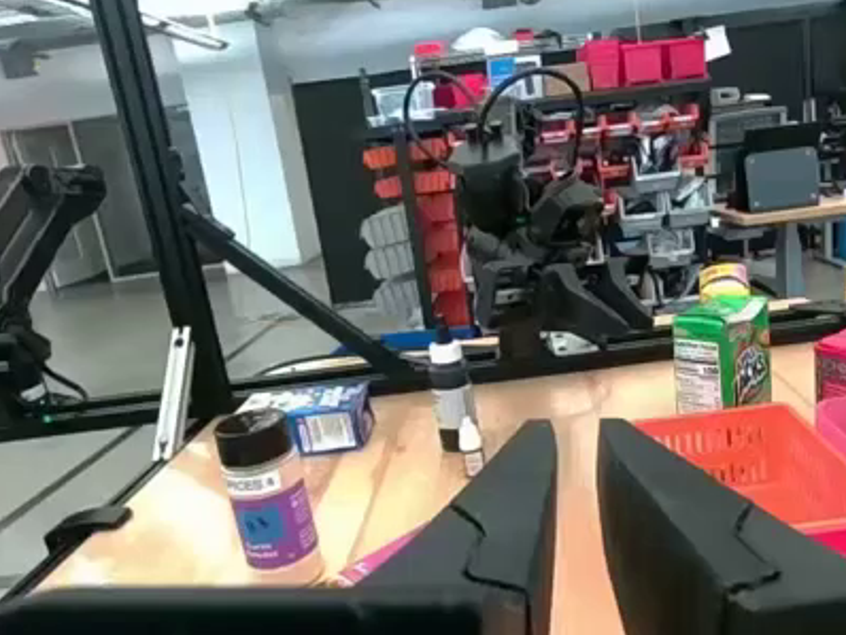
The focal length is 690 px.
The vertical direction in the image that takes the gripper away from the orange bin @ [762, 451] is up.
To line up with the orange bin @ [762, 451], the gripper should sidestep right.
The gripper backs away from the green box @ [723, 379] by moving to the left.
